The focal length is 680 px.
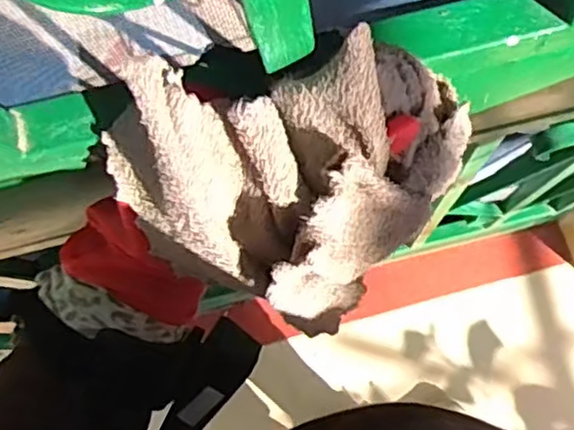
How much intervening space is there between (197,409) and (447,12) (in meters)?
0.232

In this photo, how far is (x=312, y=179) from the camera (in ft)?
0.806

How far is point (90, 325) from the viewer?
0.325 metres

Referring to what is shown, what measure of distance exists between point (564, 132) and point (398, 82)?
366mm

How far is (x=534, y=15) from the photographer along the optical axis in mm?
286

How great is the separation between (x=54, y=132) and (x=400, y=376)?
1063 mm

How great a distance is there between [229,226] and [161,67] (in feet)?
0.205

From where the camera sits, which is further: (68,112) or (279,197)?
(68,112)

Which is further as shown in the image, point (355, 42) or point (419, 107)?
point (419, 107)

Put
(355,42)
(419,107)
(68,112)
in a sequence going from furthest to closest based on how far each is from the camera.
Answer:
(68,112), (419,107), (355,42)

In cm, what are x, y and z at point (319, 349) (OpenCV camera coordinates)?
(6.4, 24.6, 126.2)

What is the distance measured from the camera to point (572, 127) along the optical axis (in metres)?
0.561

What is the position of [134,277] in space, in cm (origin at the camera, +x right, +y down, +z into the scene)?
(-6.9, 2.8, 31.8)

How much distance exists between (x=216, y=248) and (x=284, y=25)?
0.276ft

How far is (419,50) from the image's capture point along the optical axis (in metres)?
0.291

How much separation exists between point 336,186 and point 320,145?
0.021 metres

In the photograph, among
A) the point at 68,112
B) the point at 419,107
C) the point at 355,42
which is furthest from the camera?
the point at 68,112

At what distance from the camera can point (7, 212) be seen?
0.366 meters

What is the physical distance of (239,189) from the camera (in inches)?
10.14

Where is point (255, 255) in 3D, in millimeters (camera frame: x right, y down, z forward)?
(-11, 15, 258)

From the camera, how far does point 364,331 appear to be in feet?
4.155

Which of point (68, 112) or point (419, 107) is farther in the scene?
point (68, 112)

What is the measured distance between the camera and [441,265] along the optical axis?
1256mm
